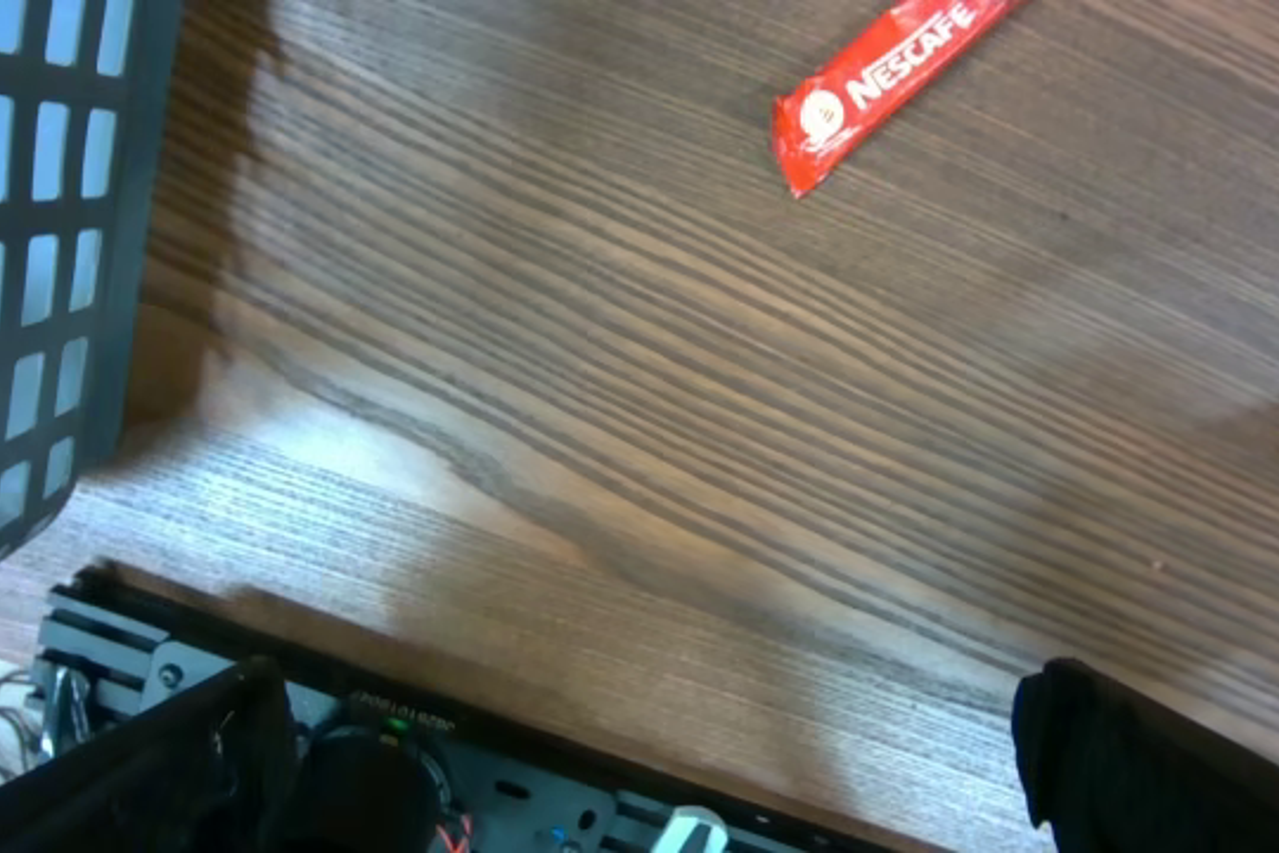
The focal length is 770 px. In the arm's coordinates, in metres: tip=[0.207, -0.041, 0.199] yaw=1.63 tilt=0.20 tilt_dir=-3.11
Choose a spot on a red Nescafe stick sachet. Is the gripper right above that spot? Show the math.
Red Nescafe stick sachet: at (818, 126)
Going straight down, the gripper lands at: (661, 374)
Offset right in the image ≈ 0.055 m
Offset up in the image ≈ 0.092 m
Image right, in the arm's axes = (cos(yaw), sin(yaw)) = (cos(1.63), sin(1.63)) = (-0.059, 0.998)
Image up, in the arm's axes = (-sin(yaw), cos(yaw)) = (-0.998, -0.059)
Move = offset right × image right + offset up × image up = 0.055 × (-0.059, 0.998) + 0.092 × (-0.998, -0.059) = (-0.095, 0.049) m
New position = tip + move = (0.207, -0.041) + (-0.095, 0.049) = (0.112, 0.008) m
Length of the move = √((-0.095)² + 0.049²) = 0.107 m
Lined up (within 0.02 m)? 0.107 ≥ 0.02, so no
